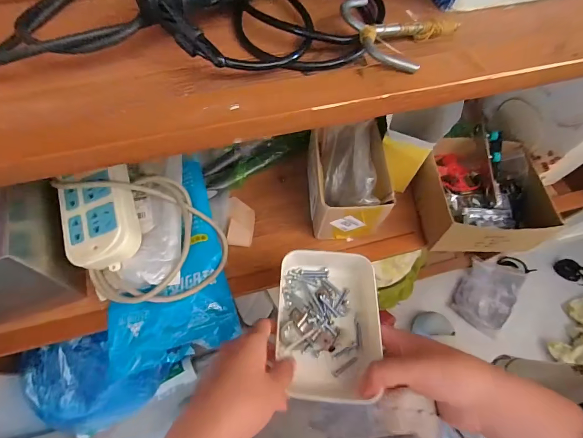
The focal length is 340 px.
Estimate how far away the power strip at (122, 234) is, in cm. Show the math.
Edge pixels: (63, 239), (226, 239)
Real size ≈ 19.3 cm
Apparent size = 226 − 63 = 163 px
Distance = focal length × real size / apparent size = 340 × 19.3 / 163 = 40.3 cm
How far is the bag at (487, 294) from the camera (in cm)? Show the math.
Edge pixels: (513, 266), (482, 333)
Real size ≈ 16.0 cm
Apparent size = √((513 − 482)² + (333 − 266)²) = 74 px
Distance = focal length × real size / apparent size = 340 × 16.0 / 74 = 73.5 cm
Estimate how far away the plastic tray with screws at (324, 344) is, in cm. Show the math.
Edge pixels: (329, 251), (329, 402)
Real size ≈ 14.5 cm
Apparent size = 402 − 251 = 151 px
Distance = focal length × real size / apparent size = 340 × 14.5 / 151 = 32.6 cm
